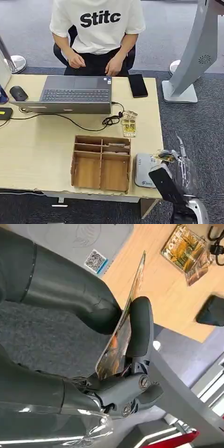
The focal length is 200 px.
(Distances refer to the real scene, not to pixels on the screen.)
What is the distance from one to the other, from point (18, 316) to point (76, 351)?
0.485 metres

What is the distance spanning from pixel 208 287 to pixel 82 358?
1.189 m

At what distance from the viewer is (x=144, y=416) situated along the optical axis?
314.1 cm

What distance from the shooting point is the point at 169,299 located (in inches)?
15.81

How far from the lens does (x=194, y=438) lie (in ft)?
3.495

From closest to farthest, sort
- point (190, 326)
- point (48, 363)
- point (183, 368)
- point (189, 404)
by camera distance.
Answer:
1. point (190, 326)
2. point (189, 404)
3. point (48, 363)
4. point (183, 368)

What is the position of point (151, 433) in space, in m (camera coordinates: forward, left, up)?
(3.132, -0.626, -1.549)

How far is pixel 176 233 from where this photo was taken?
0.306 m

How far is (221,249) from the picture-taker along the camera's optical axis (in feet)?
1.163

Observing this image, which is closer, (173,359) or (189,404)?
(189,404)

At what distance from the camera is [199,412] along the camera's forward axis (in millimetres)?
1063

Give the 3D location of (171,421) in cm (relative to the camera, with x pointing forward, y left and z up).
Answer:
(354.7, -107.5, -154.7)

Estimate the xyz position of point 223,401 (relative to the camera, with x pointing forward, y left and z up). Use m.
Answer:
(3.270, -1.894, -1.118)

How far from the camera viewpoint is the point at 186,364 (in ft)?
8.940

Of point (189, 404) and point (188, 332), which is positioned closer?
point (188, 332)

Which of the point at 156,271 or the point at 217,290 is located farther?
the point at 217,290

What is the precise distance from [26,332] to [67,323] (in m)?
0.234

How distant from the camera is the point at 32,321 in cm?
112.5

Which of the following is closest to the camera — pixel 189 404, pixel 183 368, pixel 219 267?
pixel 219 267

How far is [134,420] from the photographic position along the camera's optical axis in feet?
9.788

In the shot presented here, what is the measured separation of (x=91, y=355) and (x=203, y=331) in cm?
106.8

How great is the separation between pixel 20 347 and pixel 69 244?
108.2 cm

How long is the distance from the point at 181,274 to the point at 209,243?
74 millimetres
